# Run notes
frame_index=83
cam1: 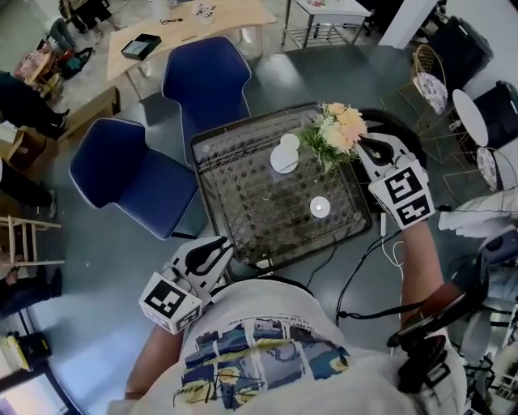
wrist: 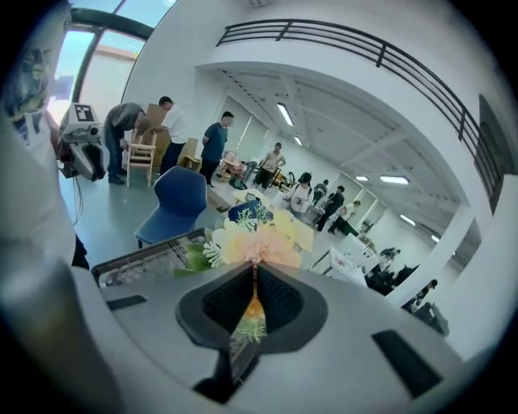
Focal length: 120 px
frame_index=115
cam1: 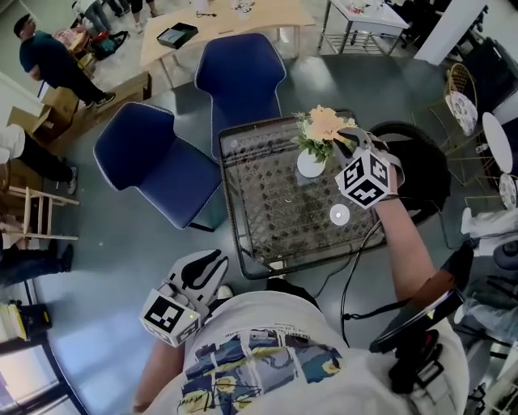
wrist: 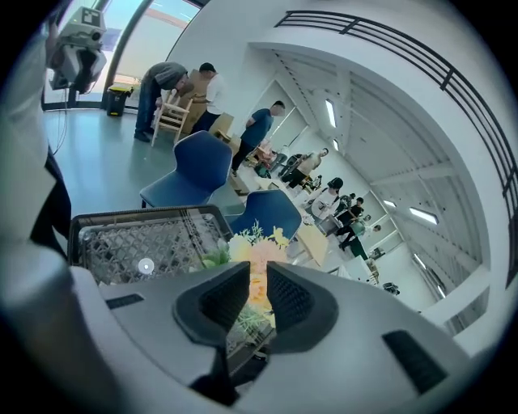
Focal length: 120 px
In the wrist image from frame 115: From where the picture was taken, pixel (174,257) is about 0.34 metres away.
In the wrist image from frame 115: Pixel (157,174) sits 1.25 metres from the camera.
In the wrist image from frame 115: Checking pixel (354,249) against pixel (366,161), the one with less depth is pixel (366,161).
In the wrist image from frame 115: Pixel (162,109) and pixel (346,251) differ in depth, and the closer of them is pixel (162,109).
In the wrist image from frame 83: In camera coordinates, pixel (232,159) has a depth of 3.70 metres.
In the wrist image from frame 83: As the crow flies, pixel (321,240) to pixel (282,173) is 3.30 metres.
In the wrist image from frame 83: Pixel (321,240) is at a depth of 3.62 metres.
